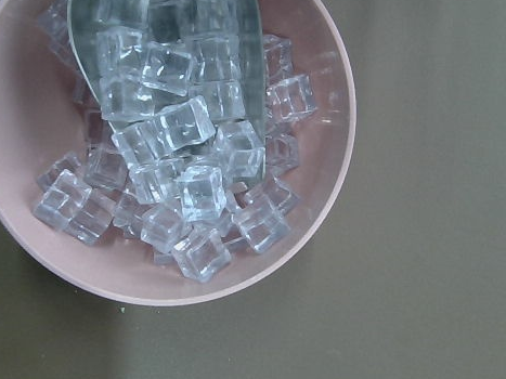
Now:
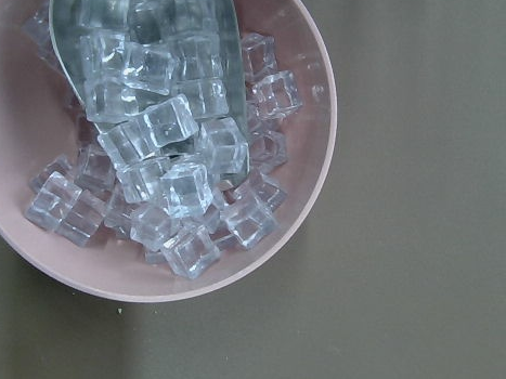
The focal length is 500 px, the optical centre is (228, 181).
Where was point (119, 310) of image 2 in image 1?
[122, 310]
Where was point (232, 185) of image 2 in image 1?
[245, 188]
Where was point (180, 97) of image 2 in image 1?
[198, 99]
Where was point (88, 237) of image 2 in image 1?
[97, 237]
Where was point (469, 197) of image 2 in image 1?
[476, 206]
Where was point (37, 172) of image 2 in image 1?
[46, 169]
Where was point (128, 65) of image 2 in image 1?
[146, 64]
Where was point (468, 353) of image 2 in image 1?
[469, 361]
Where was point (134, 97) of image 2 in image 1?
[150, 97]
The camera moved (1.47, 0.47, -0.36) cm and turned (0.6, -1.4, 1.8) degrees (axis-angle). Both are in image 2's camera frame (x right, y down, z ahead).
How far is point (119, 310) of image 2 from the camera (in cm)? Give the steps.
Same point in image 1: (122, 310)
Lens distortion: small
With the camera's turn undone = (122, 310) rotated by (-0.6, 1.4, -1.8) degrees = (139, 318)
Shift in x = 139 - 119 = 20 px
Pixels from centre = 139 - 228 = -89 px
Depth = (focal length · move right - pixels from centre · move ahead) / shift = (500 · 1.47 - (-89) · (-0.36)) / 20 = (735 - 32.04) / 20 = 702.96 / 20 = 35.1 cm
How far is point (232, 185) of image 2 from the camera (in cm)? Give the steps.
Same point in image 1: (245, 188)
Lens distortion: small
With the camera's turn undone = (245, 188) rotated by (-0.6, 1.4, -1.8) degrees = (258, 193)
Shift in x = 258 - 232 = 26 px
Pixels from centre = 258 - 228 = 30 px
Depth = (focal length · move right - pixels from centre · move ahead) / shift = (500 · 1.47 - 30 · (-0.36)) / 26 = (735 - (-10.8)) / 26 = 745.8 / 26 = 28.7 cm
